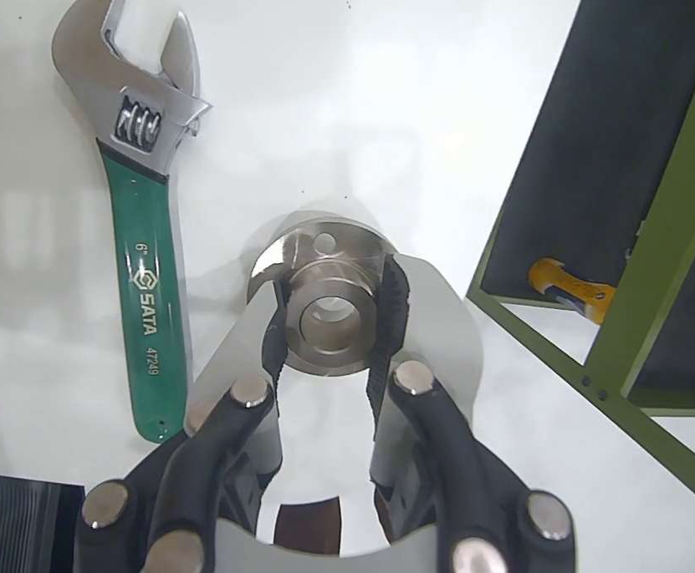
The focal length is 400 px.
Q: Point to a green-handled wrench.
A: [142, 199]
Q: Estimate how far point [112, 188] lies from point [588, 567] in the physical scene. Use cm.
A: 181.7 cm
Q: Find the distance between point [674, 49] and the camera. Use cm.
A: 63.2 cm
